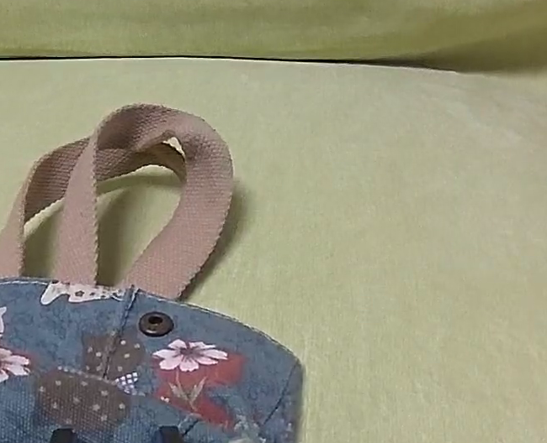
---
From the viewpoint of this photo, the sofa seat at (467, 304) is 27 cm away.
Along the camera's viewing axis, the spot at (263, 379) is 19 cm out.
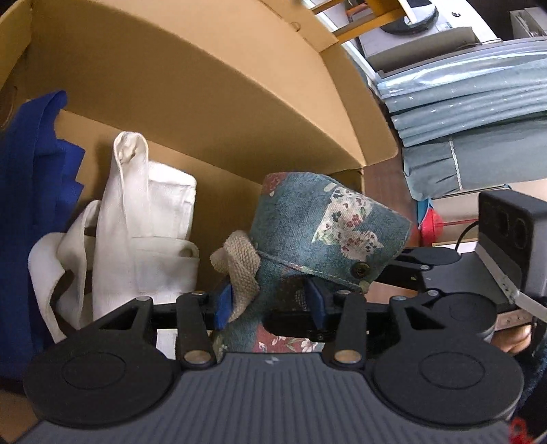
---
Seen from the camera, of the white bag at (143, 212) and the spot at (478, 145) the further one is the spot at (478, 145).
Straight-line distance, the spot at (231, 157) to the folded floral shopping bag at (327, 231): 12 cm.
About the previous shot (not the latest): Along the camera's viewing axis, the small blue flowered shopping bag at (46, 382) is 15 cm out.
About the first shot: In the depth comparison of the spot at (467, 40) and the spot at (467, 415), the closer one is the spot at (467, 415).
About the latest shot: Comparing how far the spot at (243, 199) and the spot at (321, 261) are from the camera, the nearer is the spot at (321, 261).
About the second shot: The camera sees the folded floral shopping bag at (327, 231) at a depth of 14 cm.
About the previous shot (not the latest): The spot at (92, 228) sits 23 cm from the camera.
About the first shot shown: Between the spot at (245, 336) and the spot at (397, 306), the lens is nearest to the spot at (245, 336).
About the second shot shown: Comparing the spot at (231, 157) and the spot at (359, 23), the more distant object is the spot at (359, 23).
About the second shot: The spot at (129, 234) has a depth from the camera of 14 cm.
